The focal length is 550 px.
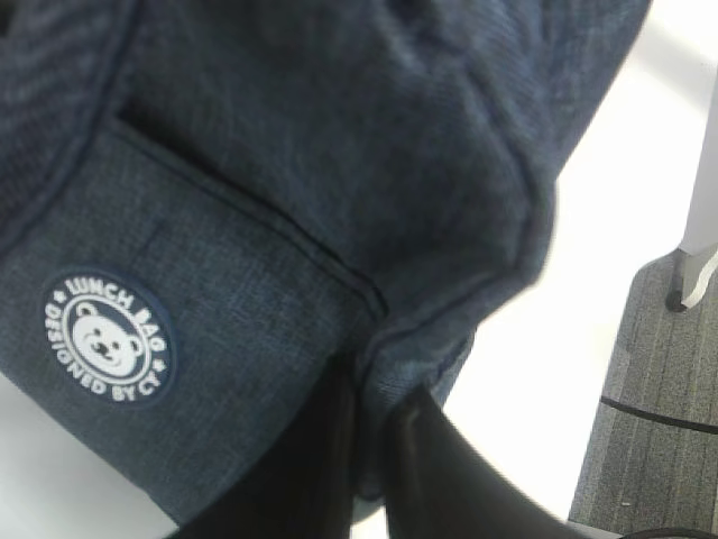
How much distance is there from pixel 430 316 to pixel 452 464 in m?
0.03

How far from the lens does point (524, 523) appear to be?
0.210 ft

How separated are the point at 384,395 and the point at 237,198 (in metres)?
0.06

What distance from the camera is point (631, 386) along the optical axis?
1322 millimetres

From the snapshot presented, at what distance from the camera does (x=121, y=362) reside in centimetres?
13.3

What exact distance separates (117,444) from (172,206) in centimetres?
6.2

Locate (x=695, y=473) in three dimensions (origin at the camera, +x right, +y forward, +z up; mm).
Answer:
(826, 1367, -545)

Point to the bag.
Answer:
(338, 168)

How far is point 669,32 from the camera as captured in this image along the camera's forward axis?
1.571ft

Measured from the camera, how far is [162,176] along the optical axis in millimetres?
129

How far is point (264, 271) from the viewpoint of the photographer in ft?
0.41

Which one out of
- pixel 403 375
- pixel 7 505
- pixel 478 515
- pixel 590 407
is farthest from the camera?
pixel 590 407

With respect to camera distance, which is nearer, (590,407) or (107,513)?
(107,513)

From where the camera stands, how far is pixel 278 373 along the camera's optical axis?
0.12 m

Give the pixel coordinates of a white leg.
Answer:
(698, 225)

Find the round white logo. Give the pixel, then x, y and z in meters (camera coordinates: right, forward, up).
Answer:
(107,338), at (-0.060, 0.133, -0.021)

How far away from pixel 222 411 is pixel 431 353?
0.176 feet

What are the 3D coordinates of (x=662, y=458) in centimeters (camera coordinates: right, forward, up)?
(73.8, 135.6, -50.5)

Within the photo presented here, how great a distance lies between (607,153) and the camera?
369 millimetres
